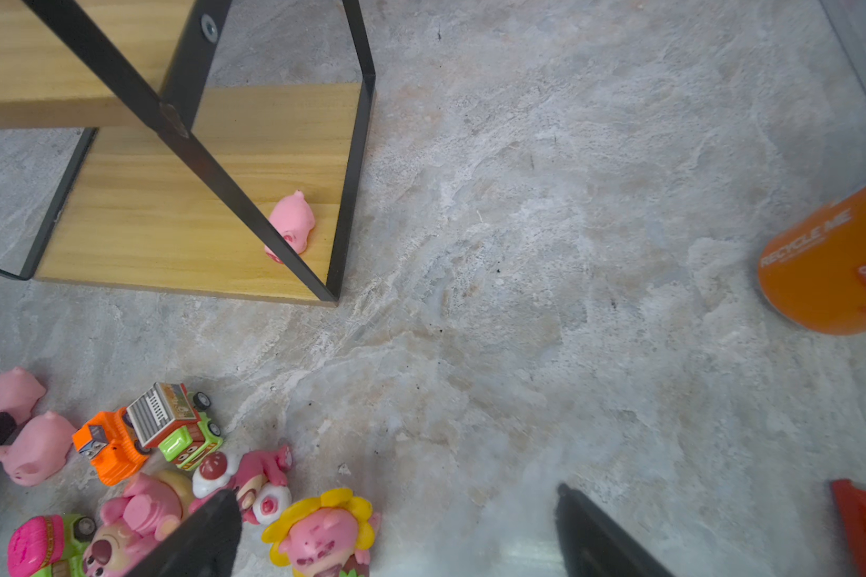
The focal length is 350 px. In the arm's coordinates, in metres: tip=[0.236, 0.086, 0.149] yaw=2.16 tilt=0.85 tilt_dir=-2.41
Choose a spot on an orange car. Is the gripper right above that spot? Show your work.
Orange car: pixel (104, 439)
Going straight down, the gripper lands at: (430, 476)
Offset right in the image: about -0.215 m
Offset up in the image: about 0.024 m
Image right, in the arm's axes = (cos(yaw), sin(yaw)) = (cos(2.16), sin(2.16)) = (-0.556, 0.831)
Image up, in the arm's axes = (-sin(yaw), cos(yaw)) = (-0.831, -0.556)
Move = offset right * image right + offset up * image up = -0.215 * (-0.556, 0.831) + 0.024 * (-0.831, -0.556) = (0.100, -0.192) m
New position = tip + move = (0.236, 0.086) + (0.100, -0.192) = (0.336, -0.106) m
Distance to move = sqrt(0.100^2 + (-0.192)^2) = 0.216 m
Lined up (within 0.02 m)? 0.216 >= 0.02, so no
